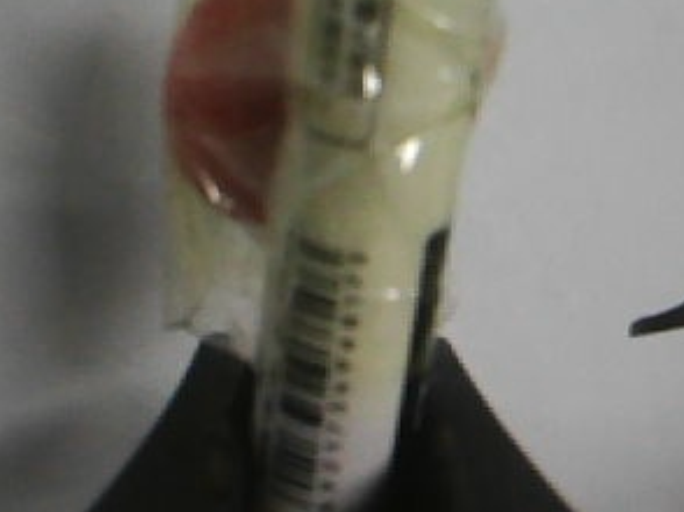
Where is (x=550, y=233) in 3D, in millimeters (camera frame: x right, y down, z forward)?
(30, -3, 165)

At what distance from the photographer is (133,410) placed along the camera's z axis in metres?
0.147

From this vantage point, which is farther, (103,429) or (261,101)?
(103,429)

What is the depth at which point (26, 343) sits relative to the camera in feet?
0.453

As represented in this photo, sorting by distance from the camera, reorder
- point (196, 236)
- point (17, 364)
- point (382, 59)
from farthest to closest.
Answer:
point (17, 364), point (196, 236), point (382, 59)

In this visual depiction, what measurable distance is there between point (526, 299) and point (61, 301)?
2.63 inches

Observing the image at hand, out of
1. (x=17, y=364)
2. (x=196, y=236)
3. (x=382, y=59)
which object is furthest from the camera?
(x=17, y=364)

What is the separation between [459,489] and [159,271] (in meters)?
0.064

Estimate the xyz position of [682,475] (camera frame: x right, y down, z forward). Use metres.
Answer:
(0.055, 0.035, 0.195)

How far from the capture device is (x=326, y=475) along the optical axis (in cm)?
10.1

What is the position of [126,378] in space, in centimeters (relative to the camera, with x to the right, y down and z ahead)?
(-2.7, 1.5, 14.5)

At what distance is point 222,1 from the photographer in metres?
0.101

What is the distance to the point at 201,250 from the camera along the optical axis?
110 mm

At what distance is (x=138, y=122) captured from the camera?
13.3 cm

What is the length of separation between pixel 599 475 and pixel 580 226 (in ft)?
0.142

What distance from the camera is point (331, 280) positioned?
3.68 inches

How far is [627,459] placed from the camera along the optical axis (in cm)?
18.8

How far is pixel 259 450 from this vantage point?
0.329 feet

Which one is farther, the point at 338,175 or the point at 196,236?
the point at 196,236

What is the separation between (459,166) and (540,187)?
7.1 centimetres

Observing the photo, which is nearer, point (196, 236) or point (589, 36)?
point (196, 236)

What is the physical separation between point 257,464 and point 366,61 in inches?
1.32
